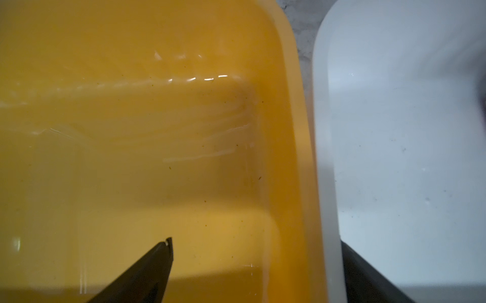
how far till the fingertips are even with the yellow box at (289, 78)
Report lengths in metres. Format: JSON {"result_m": 0.030}
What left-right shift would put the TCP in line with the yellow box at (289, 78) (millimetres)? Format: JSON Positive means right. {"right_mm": 21}
